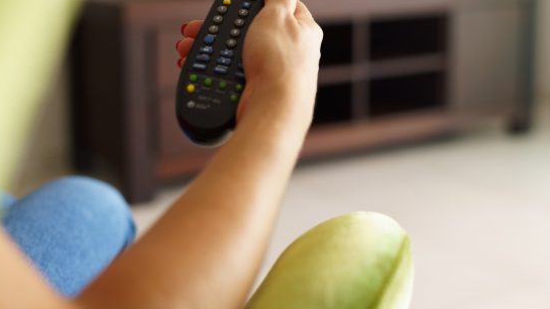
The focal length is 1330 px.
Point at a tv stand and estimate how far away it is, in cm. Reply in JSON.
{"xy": [357, 89], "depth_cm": 494.3}
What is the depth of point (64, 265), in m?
2.473
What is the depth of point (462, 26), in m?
5.166
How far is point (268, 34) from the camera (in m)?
1.914
